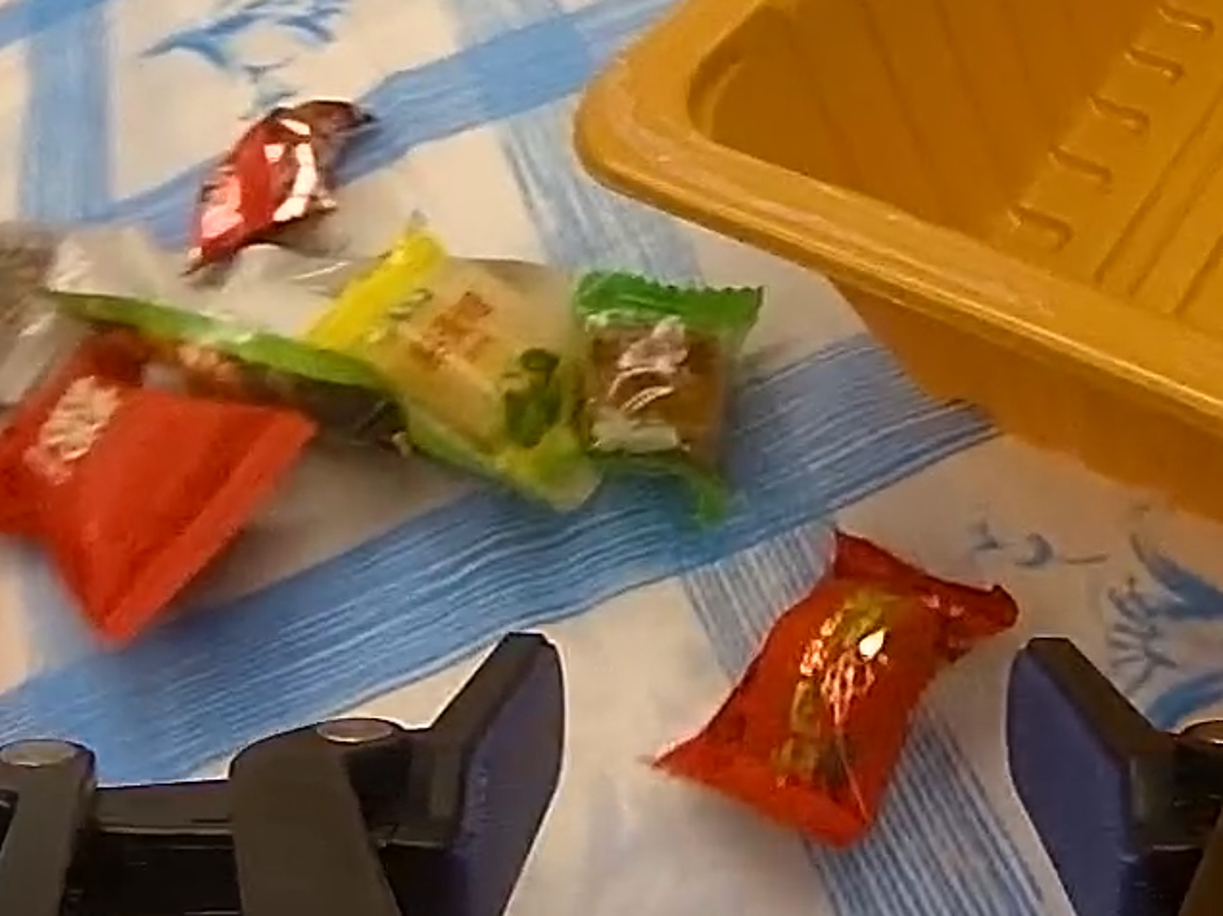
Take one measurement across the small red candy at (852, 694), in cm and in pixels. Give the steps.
True size ≈ 2.3 cm
Edges: (766, 633), (907, 733)
Size in pixels = √((907 - 766)² + (733 - 633)²) = 173 px
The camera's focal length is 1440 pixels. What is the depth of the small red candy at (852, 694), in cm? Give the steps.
Depth = focal length × true size / size in pixels = 1440 × 2.3 / 173 = 19.1 cm
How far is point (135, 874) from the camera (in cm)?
8.2
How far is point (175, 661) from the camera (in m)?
0.217
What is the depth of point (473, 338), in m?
0.220
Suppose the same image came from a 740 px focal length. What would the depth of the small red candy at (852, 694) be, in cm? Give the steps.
Depth = focal length × true size / size in pixels = 740 × 2.3 / 173 = 9.8 cm
